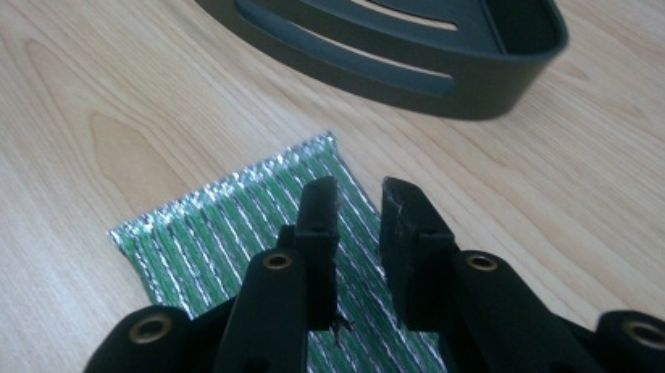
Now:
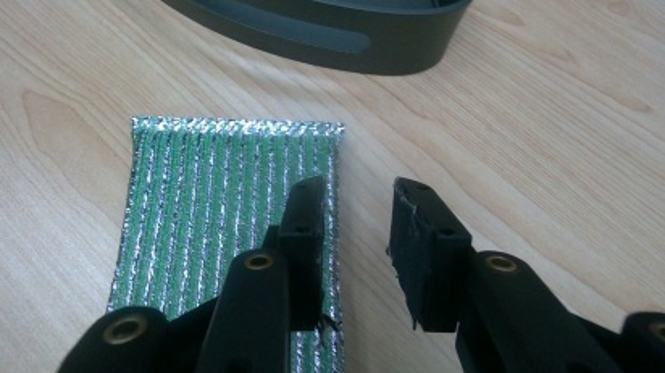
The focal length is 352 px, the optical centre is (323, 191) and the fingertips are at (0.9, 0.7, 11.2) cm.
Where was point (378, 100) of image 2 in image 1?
[455, 145]
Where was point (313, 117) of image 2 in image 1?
[390, 157]
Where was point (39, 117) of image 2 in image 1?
[105, 139]
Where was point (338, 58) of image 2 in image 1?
[416, 100]
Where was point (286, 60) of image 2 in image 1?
[361, 99]
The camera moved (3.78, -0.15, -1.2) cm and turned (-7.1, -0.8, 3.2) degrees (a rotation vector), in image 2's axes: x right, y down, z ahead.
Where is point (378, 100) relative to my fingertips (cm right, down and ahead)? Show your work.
Match in image 1: (455, 145)
Lens distortion: small
Without the rotation = (455, 145) rotated by (7.1, 0.8, -3.2) degrees = (460, 92)
Shift in x = 460 - 378 = 82 px
Pixels from centre = 460 - 323 = 137 px
Depth = (focal length × move right - pixels from centre × move ahead) / shift = (352 × 3.78 - 137 × (-1.2)) / 82 = (1330.56 - (-164.4)) / 82 = 1494.96 / 82 = 18.2 cm
Right of the camera = (x - centre x) × depth / focal length = (378 - 323) × 18.2 / 352 = 2.8 cm
Down from the camera = (y - centre y) × depth / focal length = (100 - 191) × 18.2 / 352 = -4.7 cm
From the fingertips = (right, down, depth) - fingertips = (2.8, -4.7, 18.2) - (0.9, 0.7, 11.2) = (1.9, -5.4, 7.0) cm
Between the fingers? no
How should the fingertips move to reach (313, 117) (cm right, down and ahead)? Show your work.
Match in image 1: (390, 157)
Lens distortion: small
Without the rotation = (390, 157) rotated by (7.1, 0.8, -3.2) degrees = (393, 108)
Shift in x = 393 - 313 = 80 px
Pixels from centre = 393 - 323 = 70 px
Depth = (focal length × move right - pixels from centre × move ahead) / shift = (352 × 3.78 - 70 × (-1.2)) / 80 = (1330.56 - (-84)) / 80 = 1414.56 / 80 = 17.7 cm
Right of the camera = (x - centre x) × depth / focal length = (313 - 323) × 17.7 / 352 = -0.5 cm
Down from the camera = (y - centre y) × depth / focal length = (117 - 191) × 17.7 / 352 = -3.7 cm
From the fingertips = (right, down, depth) - fingertips = (-0.5, -3.7, 17.7) - (0.9, 0.7, 11.2) = (-1.4, -4.4, 6.5) cm
Between the fingers? no
